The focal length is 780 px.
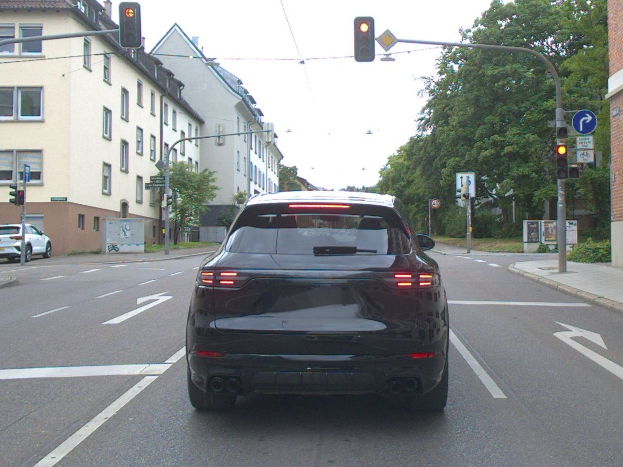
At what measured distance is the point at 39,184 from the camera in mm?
38048

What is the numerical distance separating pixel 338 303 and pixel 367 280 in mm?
256

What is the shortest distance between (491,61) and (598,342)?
35803 millimetres

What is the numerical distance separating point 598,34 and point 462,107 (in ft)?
64.0

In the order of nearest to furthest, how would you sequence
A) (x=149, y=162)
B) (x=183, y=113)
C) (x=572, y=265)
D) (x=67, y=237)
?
1. (x=572, y=265)
2. (x=67, y=237)
3. (x=149, y=162)
4. (x=183, y=113)

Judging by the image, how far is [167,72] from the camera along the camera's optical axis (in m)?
69.5

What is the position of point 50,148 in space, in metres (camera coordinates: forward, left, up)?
(37.97, 12.30, 3.88)

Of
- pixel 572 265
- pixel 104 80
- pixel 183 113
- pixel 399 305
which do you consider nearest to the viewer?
pixel 399 305

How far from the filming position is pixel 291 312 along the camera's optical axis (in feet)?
17.6

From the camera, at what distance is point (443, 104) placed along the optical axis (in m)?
52.3

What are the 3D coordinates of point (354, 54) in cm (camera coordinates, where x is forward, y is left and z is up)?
(1905, -107, 420)

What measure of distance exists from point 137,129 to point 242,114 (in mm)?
24608

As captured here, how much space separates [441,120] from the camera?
1989 inches

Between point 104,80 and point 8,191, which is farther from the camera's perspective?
point 104,80

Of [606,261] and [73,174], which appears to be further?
[73,174]

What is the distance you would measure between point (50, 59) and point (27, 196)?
9497mm

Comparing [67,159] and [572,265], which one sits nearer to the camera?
[572,265]

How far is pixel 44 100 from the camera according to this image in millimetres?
38104

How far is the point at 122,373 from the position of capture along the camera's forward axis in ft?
24.6

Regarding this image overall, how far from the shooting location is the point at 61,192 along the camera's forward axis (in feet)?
124

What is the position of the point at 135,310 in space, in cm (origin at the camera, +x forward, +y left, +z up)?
(1309, 287, -119)

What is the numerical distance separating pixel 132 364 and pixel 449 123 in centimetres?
4533

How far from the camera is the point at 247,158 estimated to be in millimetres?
76973
